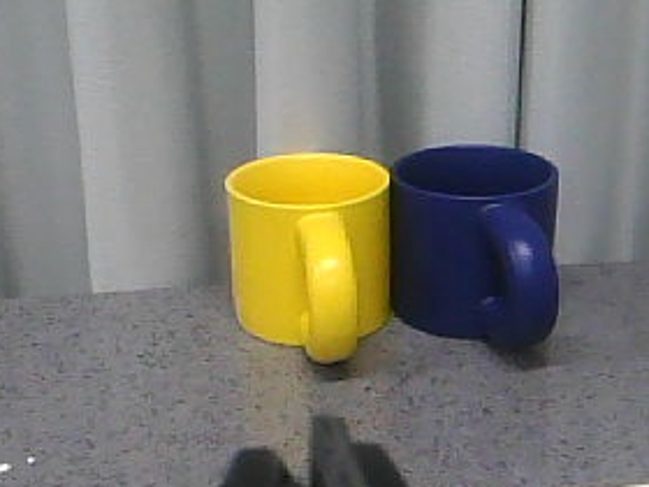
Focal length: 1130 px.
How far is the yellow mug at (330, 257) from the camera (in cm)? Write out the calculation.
Actual size ≈ 8.3 cm
Edges: (232, 257), (388, 257)
Apparent size = 388 − 232 = 156 px
Distance from the camera = focal length × actual size ÷ apparent size = 1130 × 8.3 ÷ 156 = 60.1 cm
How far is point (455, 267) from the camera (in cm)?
58.4
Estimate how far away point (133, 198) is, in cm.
66.1
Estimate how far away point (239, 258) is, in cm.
60.9
